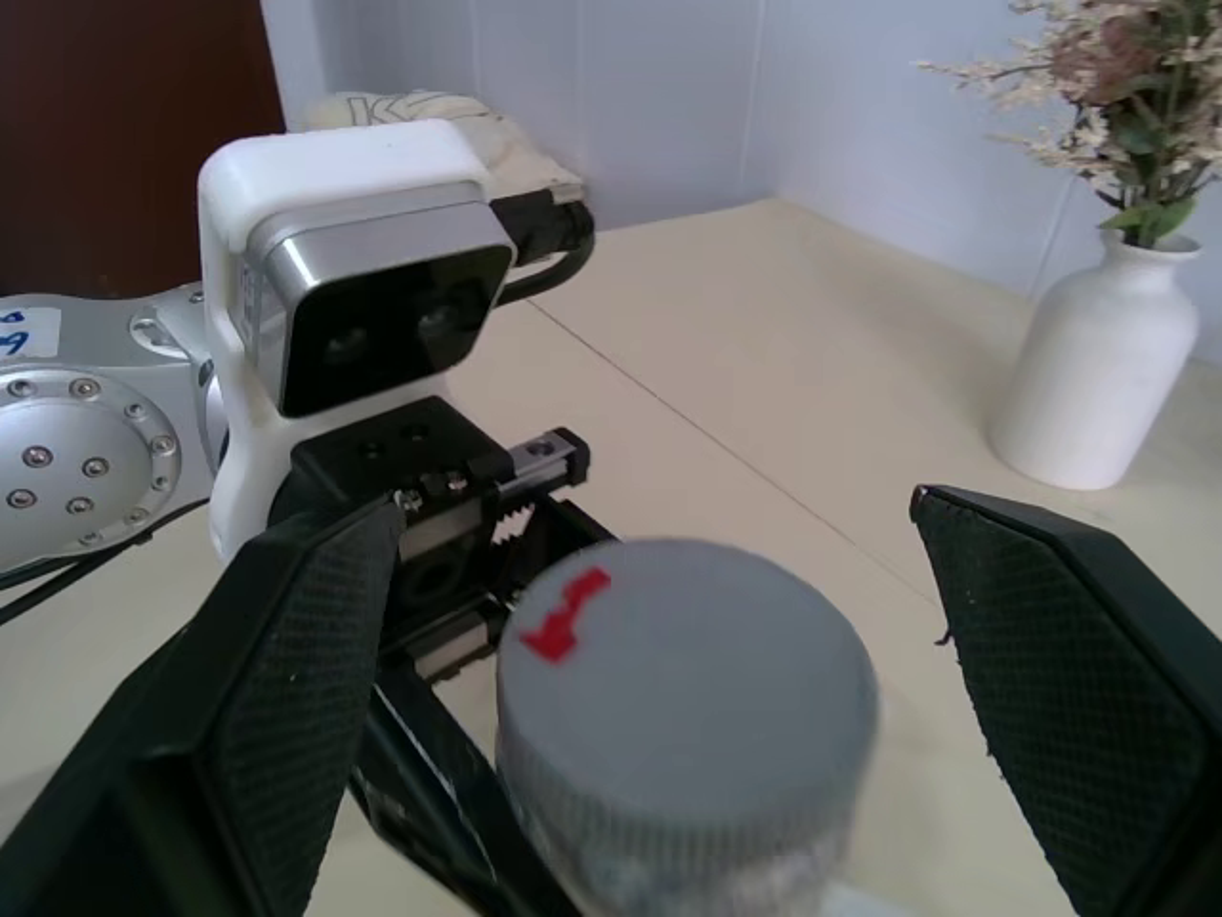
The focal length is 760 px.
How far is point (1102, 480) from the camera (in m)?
0.45
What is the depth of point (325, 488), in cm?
14.7
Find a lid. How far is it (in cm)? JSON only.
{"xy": [688, 688], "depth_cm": 9.0}
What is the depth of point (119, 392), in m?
0.18
